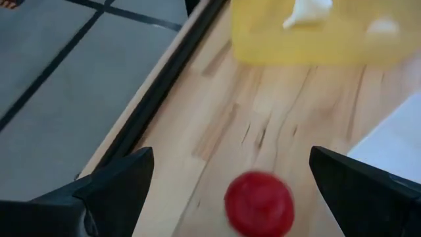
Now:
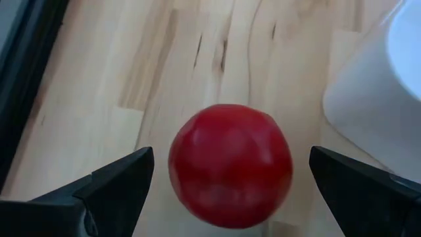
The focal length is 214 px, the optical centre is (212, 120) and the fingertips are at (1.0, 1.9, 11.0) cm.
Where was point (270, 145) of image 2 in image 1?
[284, 200]
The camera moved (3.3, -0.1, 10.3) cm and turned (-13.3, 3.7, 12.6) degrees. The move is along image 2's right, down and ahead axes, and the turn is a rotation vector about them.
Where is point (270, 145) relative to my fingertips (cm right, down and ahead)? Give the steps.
Match in image 1: (284, 200)
Lens distortion: small, but the parallax is too slight for a reliable depth
Depth ≈ 10.0 cm
Right of the camera = (x − centre x) × depth ÷ focal length = (270 − 212) × 10.0 ÷ 214 = 2.7 cm
Down from the camera = (y − centre y) × depth ÷ focal length = (145 − 120) × 10.0 ÷ 214 = 1.2 cm
Offset = (right, down, depth) − fingertips = (2.7, 1.2, 10.0) − (1.0, 1.9, 11.0) = (1.7, -0.7, -1.0) cm
Between the fingers? maybe
